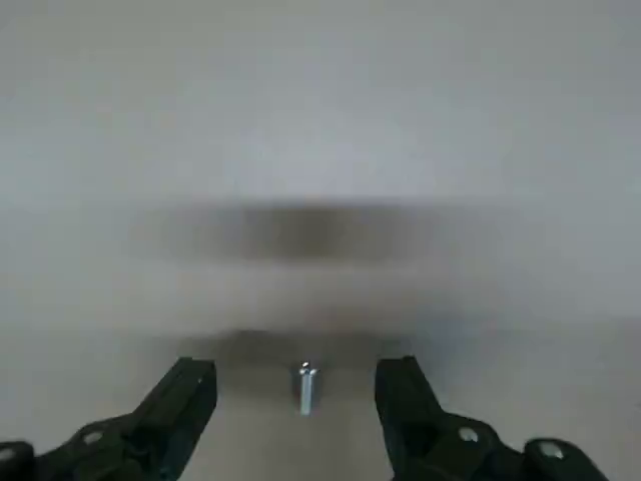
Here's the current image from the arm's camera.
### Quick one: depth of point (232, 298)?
~20.4 cm.

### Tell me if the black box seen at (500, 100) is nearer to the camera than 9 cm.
Not in the image.

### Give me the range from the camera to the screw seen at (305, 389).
~21.0 cm.

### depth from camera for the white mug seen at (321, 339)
Not in frame.

